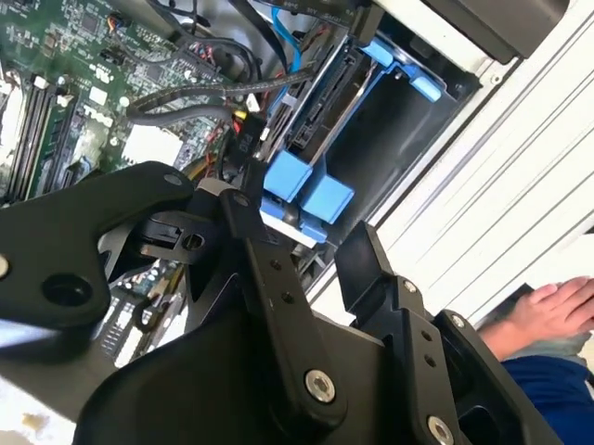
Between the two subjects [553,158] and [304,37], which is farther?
[553,158]

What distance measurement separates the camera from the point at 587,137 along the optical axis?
1.123 feet

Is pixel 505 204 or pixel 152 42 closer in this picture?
pixel 152 42

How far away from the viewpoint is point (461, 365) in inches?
4.24

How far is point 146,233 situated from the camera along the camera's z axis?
103 mm

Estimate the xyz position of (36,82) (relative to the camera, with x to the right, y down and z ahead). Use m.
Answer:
(-0.218, -0.117, 0.306)

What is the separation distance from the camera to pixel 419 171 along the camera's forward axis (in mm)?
202

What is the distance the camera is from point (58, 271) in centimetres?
6.6

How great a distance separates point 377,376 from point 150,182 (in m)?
0.077

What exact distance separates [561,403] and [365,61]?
77.4 cm

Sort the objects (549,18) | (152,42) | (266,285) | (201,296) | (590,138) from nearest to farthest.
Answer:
(266,285) → (201,296) → (549,18) → (152,42) → (590,138)

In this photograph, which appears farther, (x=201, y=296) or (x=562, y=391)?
(x=562, y=391)

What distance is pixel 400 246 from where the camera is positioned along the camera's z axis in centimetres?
41.5

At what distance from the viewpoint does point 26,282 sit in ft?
0.202

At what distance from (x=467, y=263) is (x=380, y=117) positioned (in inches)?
8.83

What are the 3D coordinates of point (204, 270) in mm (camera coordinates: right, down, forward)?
(-29, 16, 116)

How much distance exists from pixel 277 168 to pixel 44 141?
0.245 metres

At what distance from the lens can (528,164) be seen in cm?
35.9

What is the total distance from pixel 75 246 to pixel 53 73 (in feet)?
1.076

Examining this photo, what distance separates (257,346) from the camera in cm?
7.6

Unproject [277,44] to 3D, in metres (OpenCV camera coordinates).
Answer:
(-0.011, -0.108, 0.224)

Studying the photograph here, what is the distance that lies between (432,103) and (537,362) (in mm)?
741

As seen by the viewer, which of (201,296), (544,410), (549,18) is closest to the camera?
(201,296)
